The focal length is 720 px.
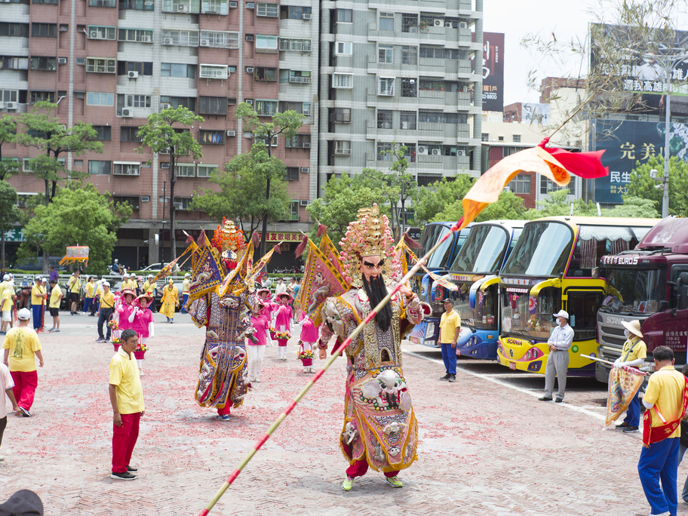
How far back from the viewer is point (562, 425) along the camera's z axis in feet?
36.8

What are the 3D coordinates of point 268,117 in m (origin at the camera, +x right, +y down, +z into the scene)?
(-5.34, -10.00, 51.38)

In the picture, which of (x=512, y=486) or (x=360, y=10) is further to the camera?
(x=360, y=10)

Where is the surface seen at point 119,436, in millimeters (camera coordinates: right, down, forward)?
(-2368, 1882, 7606)

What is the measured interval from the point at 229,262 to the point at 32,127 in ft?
124

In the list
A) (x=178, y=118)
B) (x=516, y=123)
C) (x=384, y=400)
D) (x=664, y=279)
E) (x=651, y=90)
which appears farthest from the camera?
(x=516, y=123)

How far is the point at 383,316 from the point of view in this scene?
24.7ft

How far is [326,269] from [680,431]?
12.9 ft

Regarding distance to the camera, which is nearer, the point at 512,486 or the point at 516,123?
the point at 512,486

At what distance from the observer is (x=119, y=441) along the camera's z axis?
7.59 meters

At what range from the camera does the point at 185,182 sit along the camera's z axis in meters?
50.5

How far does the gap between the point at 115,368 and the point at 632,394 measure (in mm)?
7200

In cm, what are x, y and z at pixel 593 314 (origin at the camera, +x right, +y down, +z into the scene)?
(523, 118, 1525)

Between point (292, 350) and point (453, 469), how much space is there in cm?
1209

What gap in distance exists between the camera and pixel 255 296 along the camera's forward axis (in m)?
11.1

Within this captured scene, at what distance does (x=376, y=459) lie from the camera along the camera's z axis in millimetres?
7348

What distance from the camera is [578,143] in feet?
188

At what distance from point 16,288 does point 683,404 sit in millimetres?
29749

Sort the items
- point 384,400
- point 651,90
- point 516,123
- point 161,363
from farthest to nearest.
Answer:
1. point 516,123
2. point 651,90
3. point 161,363
4. point 384,400

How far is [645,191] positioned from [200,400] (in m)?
42.5

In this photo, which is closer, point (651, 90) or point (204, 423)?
point (204, 423)

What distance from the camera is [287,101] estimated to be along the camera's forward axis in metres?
51.5

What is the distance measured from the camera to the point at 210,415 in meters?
10.9
